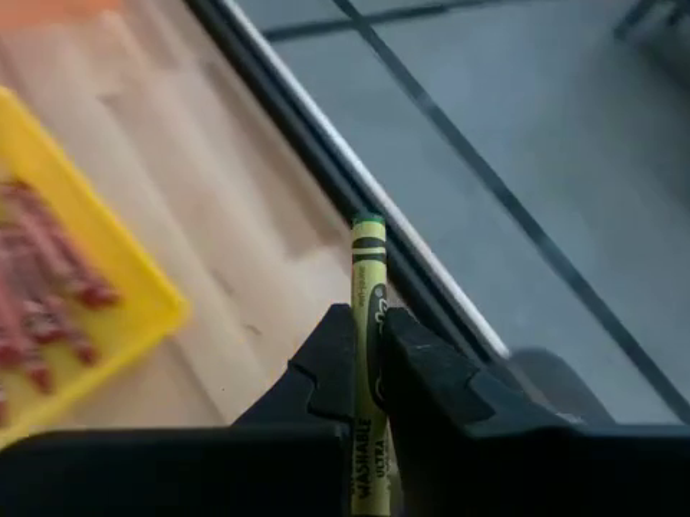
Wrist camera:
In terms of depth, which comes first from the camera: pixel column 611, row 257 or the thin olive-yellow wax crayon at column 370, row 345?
thin olive-yellow wax crayon at column 370, row 345
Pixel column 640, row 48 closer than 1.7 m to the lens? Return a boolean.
false
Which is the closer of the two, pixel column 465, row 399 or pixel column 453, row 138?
pixel column 465, row 399
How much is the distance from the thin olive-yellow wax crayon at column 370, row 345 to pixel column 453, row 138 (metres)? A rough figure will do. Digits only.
1.7
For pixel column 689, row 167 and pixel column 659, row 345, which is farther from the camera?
pixel column 689, row 167
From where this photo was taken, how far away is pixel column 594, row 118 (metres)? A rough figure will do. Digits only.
2.0
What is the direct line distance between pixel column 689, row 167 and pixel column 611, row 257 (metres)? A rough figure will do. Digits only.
0.8
